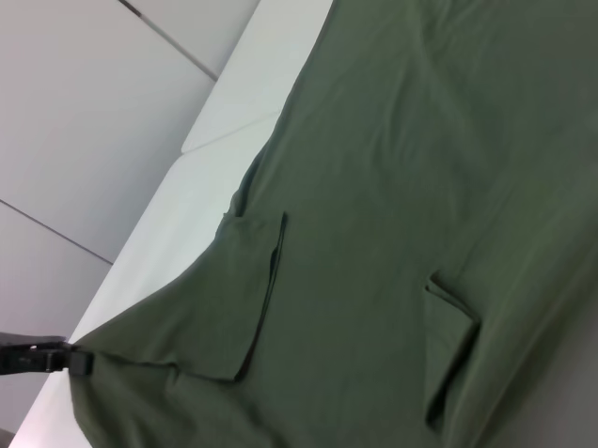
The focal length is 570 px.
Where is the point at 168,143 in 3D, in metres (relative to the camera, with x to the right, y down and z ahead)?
(-0.251, -0.156, 1.106)

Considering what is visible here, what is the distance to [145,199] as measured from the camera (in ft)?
3.655

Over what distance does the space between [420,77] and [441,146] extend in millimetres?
104

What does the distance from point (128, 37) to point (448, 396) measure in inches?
36.61

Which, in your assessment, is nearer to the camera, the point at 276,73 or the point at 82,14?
the point at 276,73

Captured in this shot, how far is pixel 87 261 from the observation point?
43.60 inches

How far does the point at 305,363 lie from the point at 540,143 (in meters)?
0.214

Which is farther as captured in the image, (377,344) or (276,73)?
(276,73)

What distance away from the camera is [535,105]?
0.378 meters

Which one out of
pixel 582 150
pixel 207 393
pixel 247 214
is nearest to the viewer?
pixel 582 150

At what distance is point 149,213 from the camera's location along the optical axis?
3.124ft

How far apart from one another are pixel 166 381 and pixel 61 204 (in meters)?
0.656

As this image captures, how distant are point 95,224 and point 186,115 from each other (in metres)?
0.271

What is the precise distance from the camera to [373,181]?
473 mm

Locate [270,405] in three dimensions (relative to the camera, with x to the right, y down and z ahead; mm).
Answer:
(-20, 129, 405)

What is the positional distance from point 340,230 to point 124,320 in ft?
0.840

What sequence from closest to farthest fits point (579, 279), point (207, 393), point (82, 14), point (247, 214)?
1. point (579, 279)
2. point (207, 393)
3. point (247, 214)
4. point (82, 14)

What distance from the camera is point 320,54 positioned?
72.6cm

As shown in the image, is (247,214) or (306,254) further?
(247,214)

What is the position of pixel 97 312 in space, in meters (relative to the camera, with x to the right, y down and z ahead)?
(-0.303, 0.133, 0.865)

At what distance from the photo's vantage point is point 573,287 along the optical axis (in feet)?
0.898

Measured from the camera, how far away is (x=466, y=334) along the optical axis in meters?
0.302

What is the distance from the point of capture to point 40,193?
1.042 m
